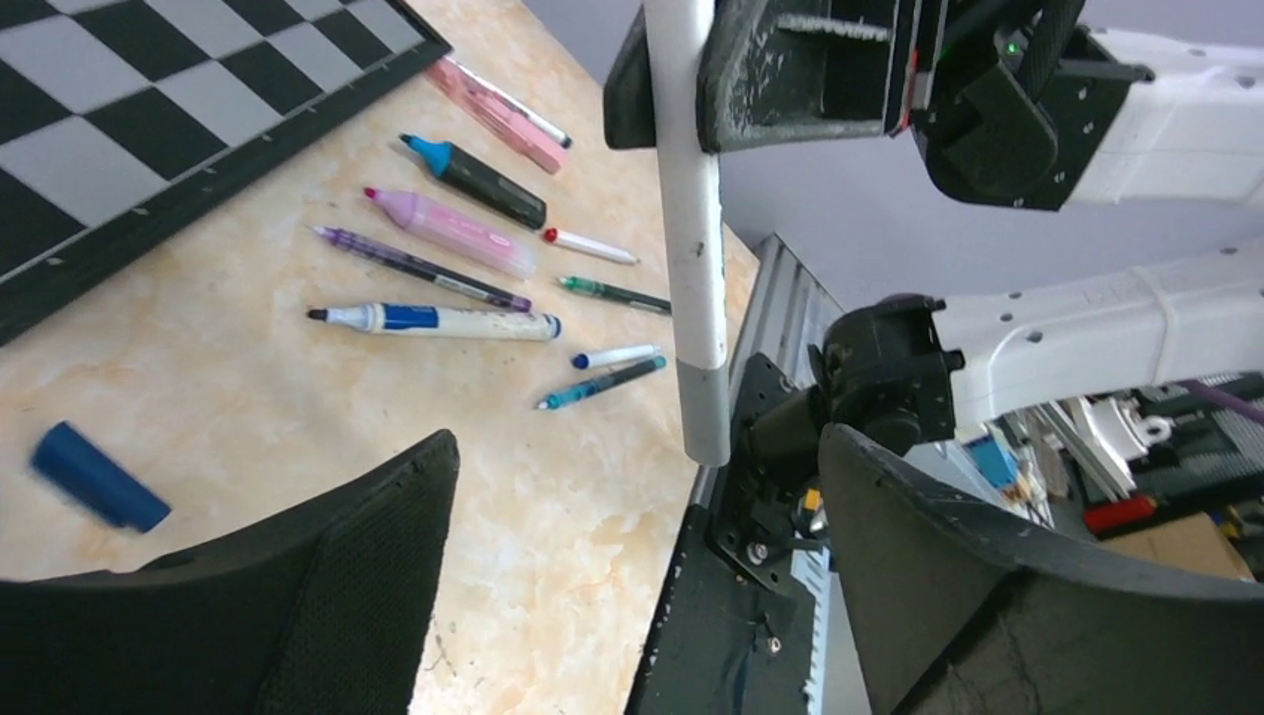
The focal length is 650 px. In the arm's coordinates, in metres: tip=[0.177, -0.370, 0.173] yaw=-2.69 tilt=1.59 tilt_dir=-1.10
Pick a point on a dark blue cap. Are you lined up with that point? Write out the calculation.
Dark blue cap: at (67, 461)
Spot straight below the gripper: (369, 625)
Offset right in the picture ≈ -0.108 m
Offset up in the picture ≈ 0.020 m
Picture right, in the arm's axes = (cos(yaw), sin(yaw)) = (cos(-2.69), sin(-2.69)) = (-0.900, -0.436)
Picture up, in the arm's axes = (-sin(yaw), cos(yaw)) = (0.436, -0.900)
Move = offset right × picture right + offset up × picture up = -0.108 × (-0.900, -0.436) + 0.020 × (0.436, -0.900) = (0.106, 0.029) m
Goal = tip + move = (0.177, -0.370) + (0.106, 0.029) = (0.283, -0.341) m
Length of the move = √(0.106² + 0.029²) = 0.110 m
Lined up (within 0.02 m)? 0.110 ≥ 0.02, so no
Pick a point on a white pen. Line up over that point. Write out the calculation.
White pen: at (564, 239)
Spot straight below the gripper: (369, 625)
Offset right in the picture ≈ 0.051 m
Offset up in the picture ≈ 0.262 m
Picture right, in the arm's axes = (cos(yaw), sin(yaw)) = (cos(-2.69), sin(-2.69)) = (-0.900, -0.436)
Picture up, in the arm's axes = (-sin(yaw), cos(yaw)) = (0.436, -0.900)
Move = offset right × picture right + offset up × picture up = 0.051 × (-0.900, -0.436) + 0.262 × (0.436, -0.900) = (0.068, -0.258) m
Goal = tip + move = (0.177, -0.370) + (0.068, -0.258) = (0.245, -0.628) m
Length of the move = √(0.068² + (-0.258)²) = 0.267 m
Lined up before moving (within 0.02 m)? 0.267 ≥ 0.02, so no
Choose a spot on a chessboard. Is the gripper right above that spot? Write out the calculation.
Chessboard: at (169, 96)
Spot straight below the gripper: (369, 625)
Offset right in the picture ≈ -0.151 m
Offset up in the picture ≈ 0.171 m
Picture right, in the arm's axes = (cos(yaw), sin(yaw)) = (cos(-2.69), sin(-2.69)) = (-0.900, -0.436)
Picture up, in the arm's axes = (-sin(yaw), cos(yaw)) = (0.436, -0.900)
Move = offset right × picture right + offset up × picture up = -0.151 × (-0.900, -0.436) + 0.171 × (0.436, -0.900) = (0.210, -0.088) m
Goal = tip + move = (0.177, -0.370) + (0.210, -0.088) = (0.387, -0.458) m
Length of the move = √(0.210² + (-0.088)²) = 0.228 m
Lined up (within 0.02 m)? 0.228 ≥ 0.02, so no
